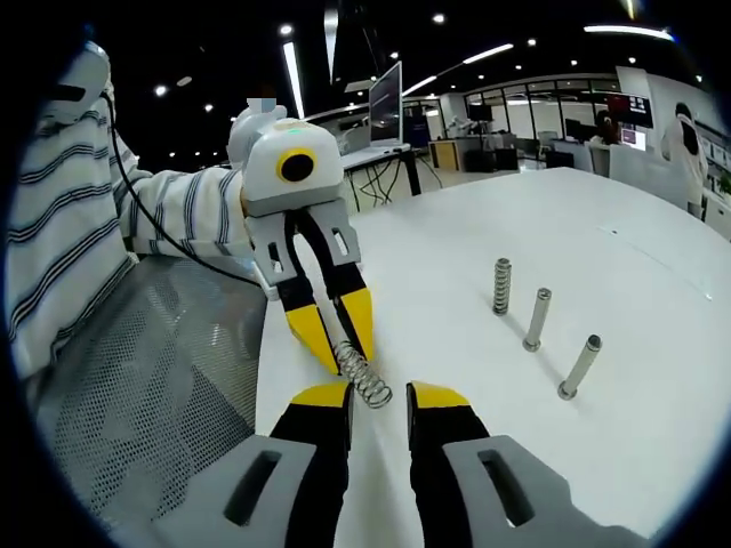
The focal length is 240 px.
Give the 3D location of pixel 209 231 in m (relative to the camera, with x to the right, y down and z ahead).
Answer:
(-0.194, -0.057, 0.233)

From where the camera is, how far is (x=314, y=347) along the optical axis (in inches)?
5.49

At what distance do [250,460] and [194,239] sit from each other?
11.09 inches

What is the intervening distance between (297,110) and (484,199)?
5763 mm

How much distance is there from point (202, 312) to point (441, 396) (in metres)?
0.291

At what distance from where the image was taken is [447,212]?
1.610ft

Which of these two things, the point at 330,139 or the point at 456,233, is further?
the point at 456,233

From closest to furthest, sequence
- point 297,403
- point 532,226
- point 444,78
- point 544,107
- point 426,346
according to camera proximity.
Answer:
point 297,403 < point 426,346 < point 532,226 < point 544,107 < point 444,78

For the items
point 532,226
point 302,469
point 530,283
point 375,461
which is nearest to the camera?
point 302,469

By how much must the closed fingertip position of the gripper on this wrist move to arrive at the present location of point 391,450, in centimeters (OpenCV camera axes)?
(0.7, 5.6, 1.1)

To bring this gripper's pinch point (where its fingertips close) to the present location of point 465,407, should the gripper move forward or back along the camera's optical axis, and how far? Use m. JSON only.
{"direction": "back", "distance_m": 0.046}

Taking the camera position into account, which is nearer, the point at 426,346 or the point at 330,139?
the point at 330,139

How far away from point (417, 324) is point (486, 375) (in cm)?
8.9

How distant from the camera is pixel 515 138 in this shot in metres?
3.791

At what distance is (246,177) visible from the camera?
138 millimetres

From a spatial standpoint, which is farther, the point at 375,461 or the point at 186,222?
the point at 186,222

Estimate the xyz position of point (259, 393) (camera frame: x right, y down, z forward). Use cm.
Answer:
(-11.3, 11.2, 20.1)

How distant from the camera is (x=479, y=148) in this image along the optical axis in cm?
399.1

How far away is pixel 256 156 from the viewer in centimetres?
12.7

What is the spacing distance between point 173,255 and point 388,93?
65.5 centimetres

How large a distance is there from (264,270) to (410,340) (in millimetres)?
144

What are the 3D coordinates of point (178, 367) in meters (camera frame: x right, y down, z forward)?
(-0.199, 0.089, 0.174)

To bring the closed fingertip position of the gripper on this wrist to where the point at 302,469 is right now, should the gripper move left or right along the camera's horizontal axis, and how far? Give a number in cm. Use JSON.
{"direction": "left", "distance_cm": 2.3}

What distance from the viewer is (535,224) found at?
14.18 inches

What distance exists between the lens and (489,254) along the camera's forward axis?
0.315 metres

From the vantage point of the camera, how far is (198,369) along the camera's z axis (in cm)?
19.6

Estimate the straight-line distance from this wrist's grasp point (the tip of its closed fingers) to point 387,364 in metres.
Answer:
0.080
